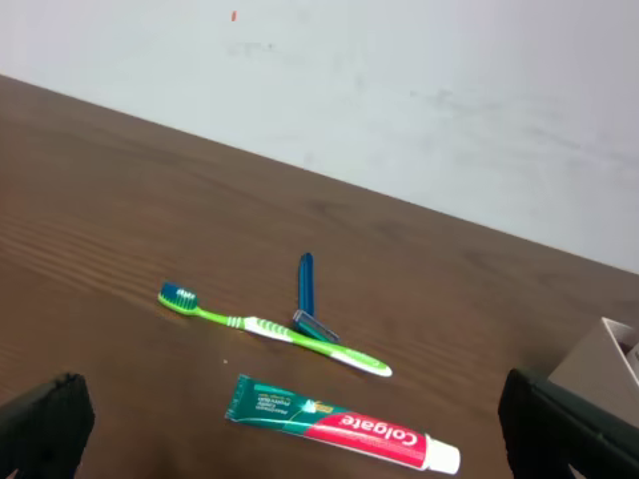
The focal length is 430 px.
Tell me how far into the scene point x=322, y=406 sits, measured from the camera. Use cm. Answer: 27.1
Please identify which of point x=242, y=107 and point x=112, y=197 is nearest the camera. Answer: point x=112, y=197
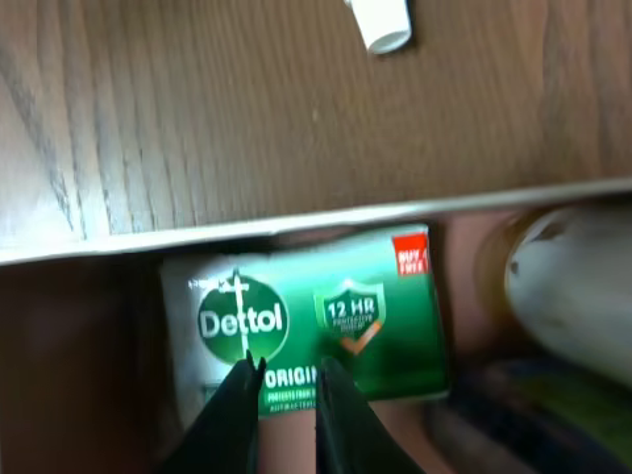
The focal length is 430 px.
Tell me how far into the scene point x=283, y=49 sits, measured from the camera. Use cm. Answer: 15.9
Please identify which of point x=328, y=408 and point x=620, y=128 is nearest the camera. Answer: point x=328, y=408
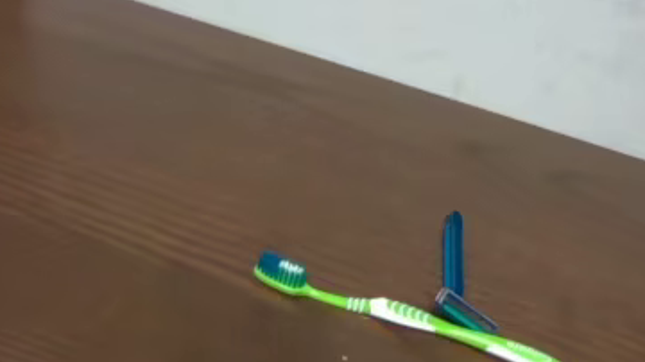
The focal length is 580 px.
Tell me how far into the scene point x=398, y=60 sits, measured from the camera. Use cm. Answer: 60.6
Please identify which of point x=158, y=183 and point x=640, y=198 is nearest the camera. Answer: point x=158, y=183
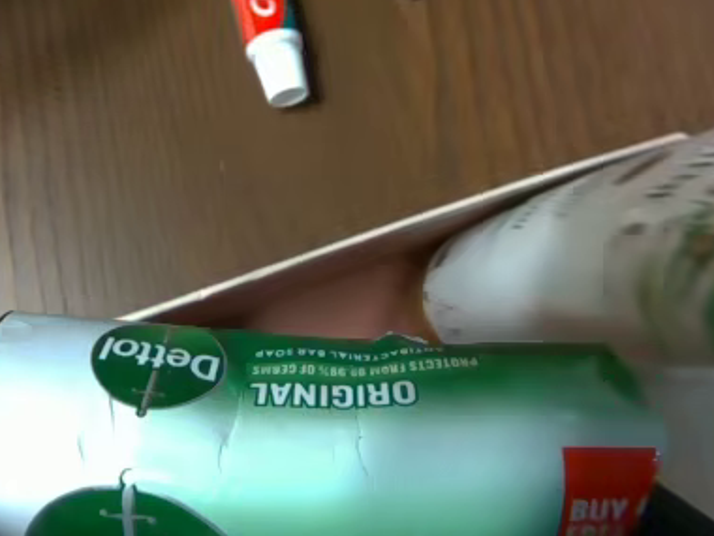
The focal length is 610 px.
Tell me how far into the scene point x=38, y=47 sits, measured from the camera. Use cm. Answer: 22.5
